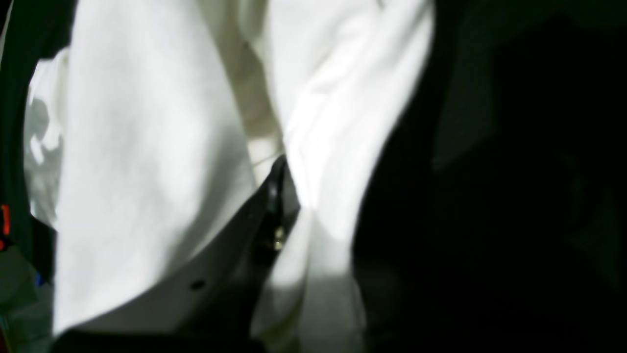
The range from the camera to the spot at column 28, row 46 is eleven inches.
